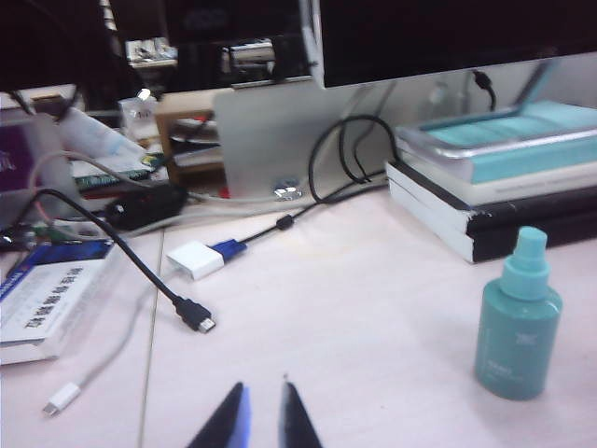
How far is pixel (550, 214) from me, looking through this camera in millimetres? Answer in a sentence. The depth at pixel (550, 214) is 455 millimeters.
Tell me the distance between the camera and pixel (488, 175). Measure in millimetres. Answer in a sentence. The depth at pixel (488, 175) is 451 millimeters.
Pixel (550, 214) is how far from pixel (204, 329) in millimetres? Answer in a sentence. The segment joining pixel (204, 329) and pixel (550, 214) has a length of 375 millimeters.
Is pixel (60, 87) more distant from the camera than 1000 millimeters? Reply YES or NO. NO
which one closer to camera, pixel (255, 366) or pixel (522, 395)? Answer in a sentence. Looking at pixel (255, 366) and pixel (522, 395), what sits nearer the lens is pixel (522, 395).
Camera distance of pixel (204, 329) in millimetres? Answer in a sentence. In this image, the depth of pixel (204, 329) is roughly 378 millimeters.
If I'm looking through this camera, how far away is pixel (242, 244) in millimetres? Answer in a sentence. The distance between the lens and pixel (242, 244) is 504 millimeters.
